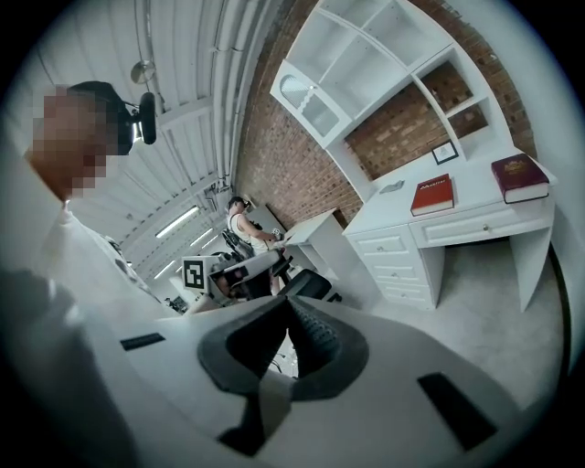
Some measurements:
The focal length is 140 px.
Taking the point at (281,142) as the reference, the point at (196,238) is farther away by 2.59 metres.
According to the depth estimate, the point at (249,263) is 0.24 metres from the camera.
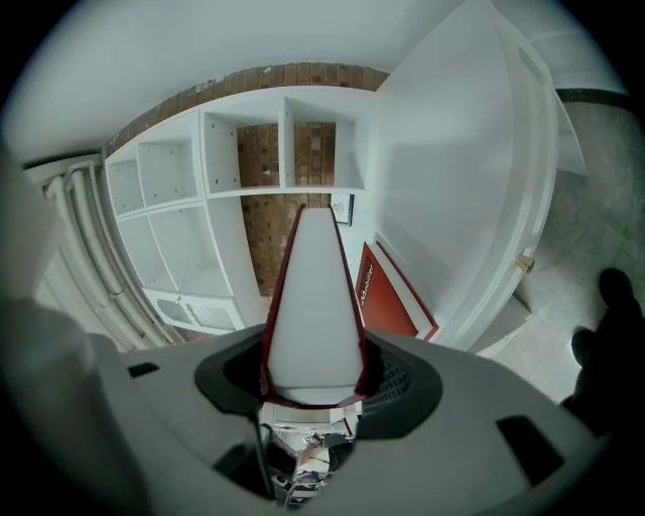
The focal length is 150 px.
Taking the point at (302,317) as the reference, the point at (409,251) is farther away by 0.14 metres.
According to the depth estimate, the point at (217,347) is 0.07 metres from the camera.
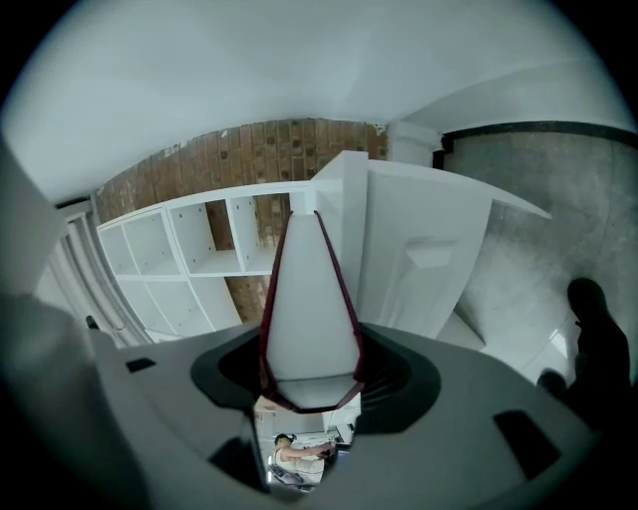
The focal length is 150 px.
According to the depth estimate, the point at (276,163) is 0.64 metres from the camera.
